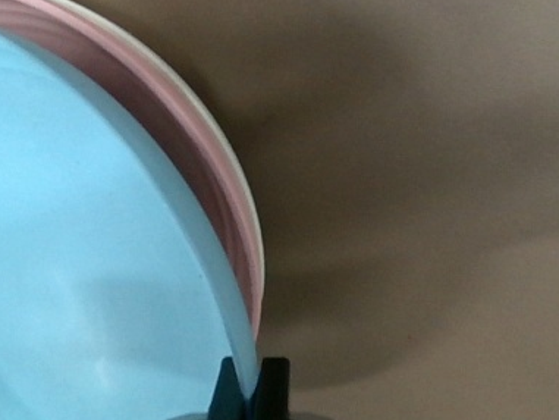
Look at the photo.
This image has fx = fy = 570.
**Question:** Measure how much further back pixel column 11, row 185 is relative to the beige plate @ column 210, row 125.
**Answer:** 0.024 meters

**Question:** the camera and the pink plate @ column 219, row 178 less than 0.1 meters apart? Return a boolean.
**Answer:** False

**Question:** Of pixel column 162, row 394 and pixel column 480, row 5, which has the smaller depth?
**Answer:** Pixel column 480, row 5

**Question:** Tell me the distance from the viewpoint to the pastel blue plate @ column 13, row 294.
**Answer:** 0.207 meters

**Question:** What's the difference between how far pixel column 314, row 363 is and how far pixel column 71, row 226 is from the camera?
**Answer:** 0.065 meters

